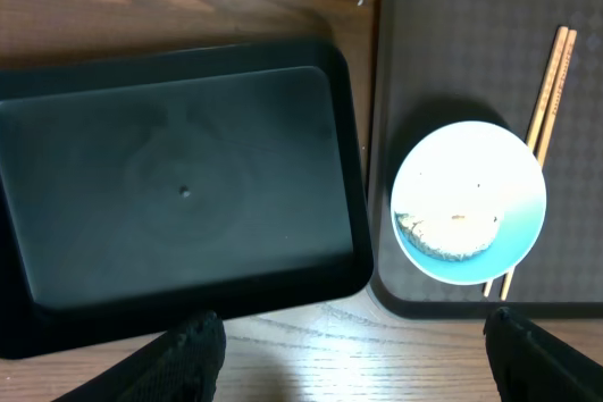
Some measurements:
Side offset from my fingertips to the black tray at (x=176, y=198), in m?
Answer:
0.138 left
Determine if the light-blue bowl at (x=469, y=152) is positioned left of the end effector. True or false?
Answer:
False
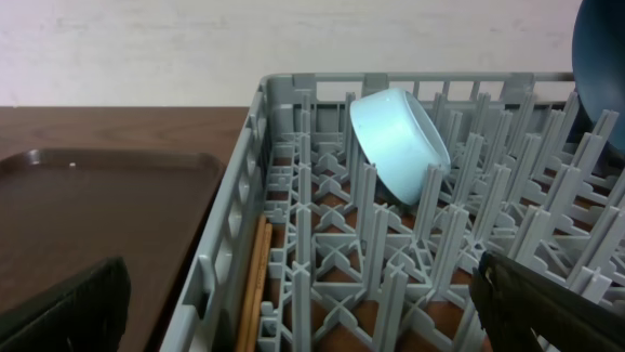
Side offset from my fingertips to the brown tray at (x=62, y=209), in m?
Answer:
0.258 left
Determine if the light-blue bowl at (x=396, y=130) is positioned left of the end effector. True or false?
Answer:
False
